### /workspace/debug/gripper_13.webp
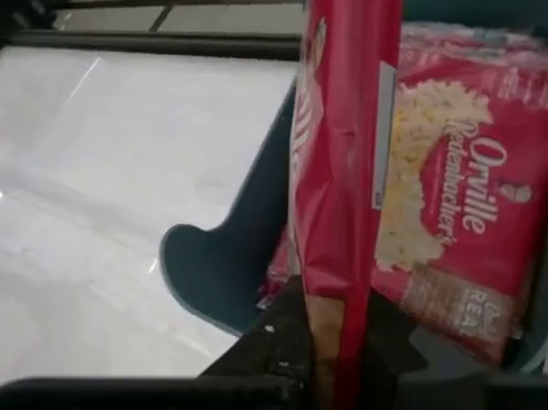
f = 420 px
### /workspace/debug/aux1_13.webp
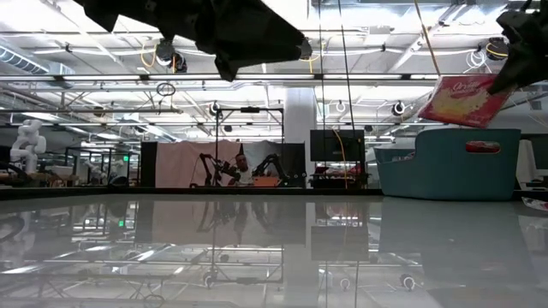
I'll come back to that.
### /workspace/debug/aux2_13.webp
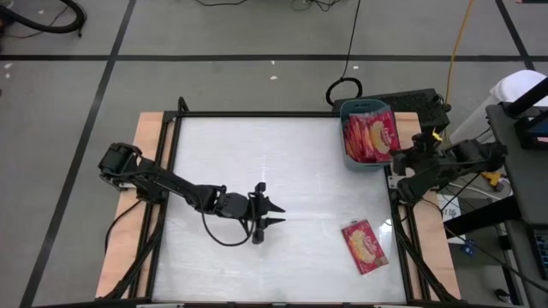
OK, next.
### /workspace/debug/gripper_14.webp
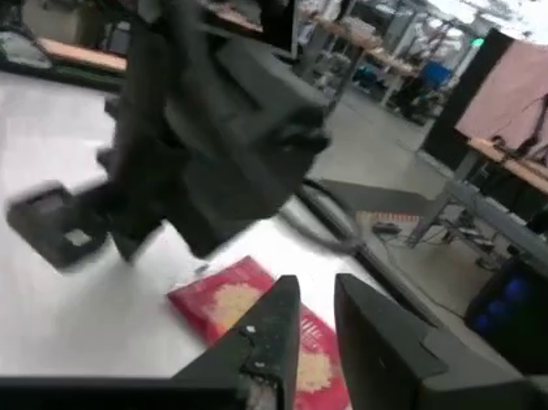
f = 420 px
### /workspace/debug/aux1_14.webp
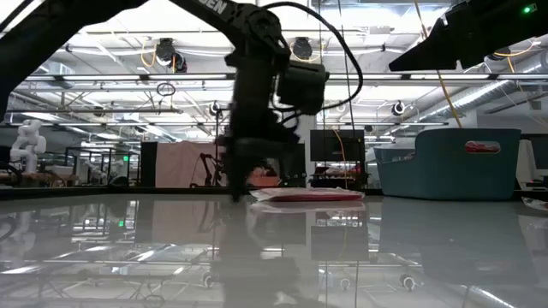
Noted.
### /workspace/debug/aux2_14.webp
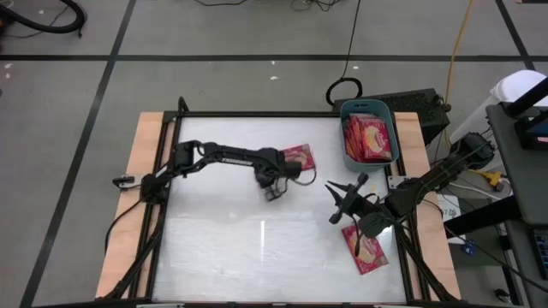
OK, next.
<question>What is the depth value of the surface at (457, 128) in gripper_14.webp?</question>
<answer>About 381.8 centimeters.</answer>
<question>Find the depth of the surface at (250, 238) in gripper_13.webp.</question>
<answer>About 28.6 centimeters.</answer>
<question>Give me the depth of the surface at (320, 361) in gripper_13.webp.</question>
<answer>About 7.5 centimeters.</answer>
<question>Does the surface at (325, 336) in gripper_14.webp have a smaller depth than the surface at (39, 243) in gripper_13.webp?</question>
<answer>Yes.</answer>
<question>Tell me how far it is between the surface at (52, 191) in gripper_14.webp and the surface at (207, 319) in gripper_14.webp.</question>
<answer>About 14.6 centimeters.</answer>
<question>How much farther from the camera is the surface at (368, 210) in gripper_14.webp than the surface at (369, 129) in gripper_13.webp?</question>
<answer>288.6 centimeters.</answer>
